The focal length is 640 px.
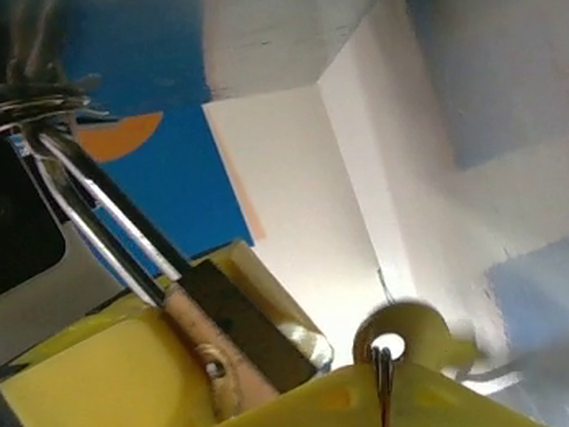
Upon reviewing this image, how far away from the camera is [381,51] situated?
229 mm

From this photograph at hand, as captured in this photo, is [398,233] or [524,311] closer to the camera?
[524,311]

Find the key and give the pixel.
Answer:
(386, 346)

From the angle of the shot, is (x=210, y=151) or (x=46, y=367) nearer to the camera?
(x=46, y=367)

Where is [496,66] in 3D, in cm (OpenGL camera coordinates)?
(4.0, 2.8, -11.5)

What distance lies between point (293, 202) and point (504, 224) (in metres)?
0.590

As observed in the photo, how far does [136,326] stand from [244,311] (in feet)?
0.058

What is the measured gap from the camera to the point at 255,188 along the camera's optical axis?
0.735 m

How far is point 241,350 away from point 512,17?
68 millimetres

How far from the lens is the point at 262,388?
0.098 meters

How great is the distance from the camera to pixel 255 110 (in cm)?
71.6

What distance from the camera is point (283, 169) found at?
729mm

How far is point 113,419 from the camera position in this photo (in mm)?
111

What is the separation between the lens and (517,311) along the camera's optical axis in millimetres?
166

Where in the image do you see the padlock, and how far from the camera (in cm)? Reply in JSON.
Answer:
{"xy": [206, 341], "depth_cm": 10.3}

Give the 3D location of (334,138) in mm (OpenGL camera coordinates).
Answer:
(57, 85, -721)

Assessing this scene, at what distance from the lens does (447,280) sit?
26.7cm

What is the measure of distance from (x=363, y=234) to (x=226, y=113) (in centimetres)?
20.8

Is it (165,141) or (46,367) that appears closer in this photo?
(46,367)
